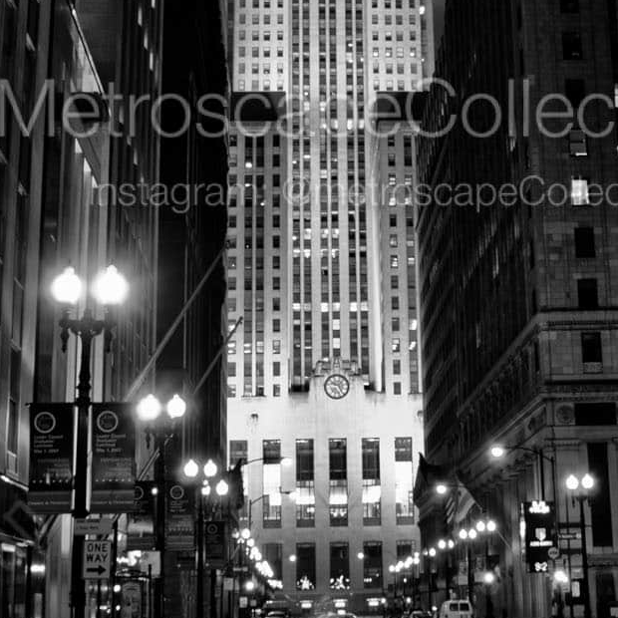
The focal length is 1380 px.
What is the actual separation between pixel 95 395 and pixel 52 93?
14.7 m

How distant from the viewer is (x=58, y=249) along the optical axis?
162 ft

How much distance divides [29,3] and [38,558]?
59.9 ft

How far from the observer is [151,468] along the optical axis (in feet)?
257

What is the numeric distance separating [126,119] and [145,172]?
1022 cm

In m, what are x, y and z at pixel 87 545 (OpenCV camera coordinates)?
(-4.01, 4.26, 26.01)

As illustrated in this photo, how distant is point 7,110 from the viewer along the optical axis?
4162 cm

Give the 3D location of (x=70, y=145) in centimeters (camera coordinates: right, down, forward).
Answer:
(-893, -617, 5198)

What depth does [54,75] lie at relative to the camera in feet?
163

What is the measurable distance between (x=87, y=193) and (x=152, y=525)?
26.0 metres

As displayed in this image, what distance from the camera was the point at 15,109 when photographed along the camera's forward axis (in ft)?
139

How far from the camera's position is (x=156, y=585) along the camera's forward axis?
43.2 metres

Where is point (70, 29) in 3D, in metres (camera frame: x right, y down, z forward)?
(-9.26, -10.84, 53.33)

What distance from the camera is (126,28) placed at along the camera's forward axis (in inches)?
2727

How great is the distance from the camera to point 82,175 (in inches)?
2173

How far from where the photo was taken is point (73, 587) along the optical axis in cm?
2664
